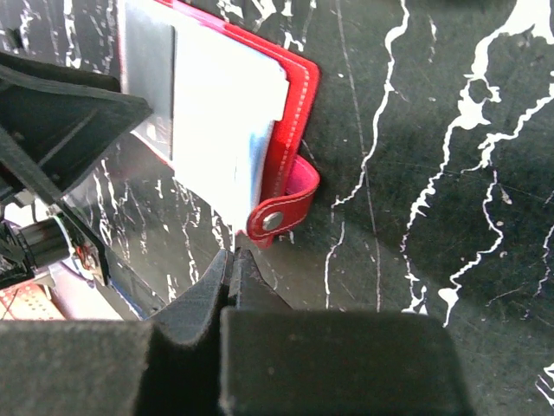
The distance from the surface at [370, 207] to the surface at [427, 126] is 4.1 centimeters.
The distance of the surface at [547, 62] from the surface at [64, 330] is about 12.7 centimeters.
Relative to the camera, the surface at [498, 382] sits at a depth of 14.7 centimeters.
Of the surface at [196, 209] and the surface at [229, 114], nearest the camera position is the surface at [229, 114].
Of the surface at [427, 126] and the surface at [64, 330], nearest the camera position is the surface at [64, 330].
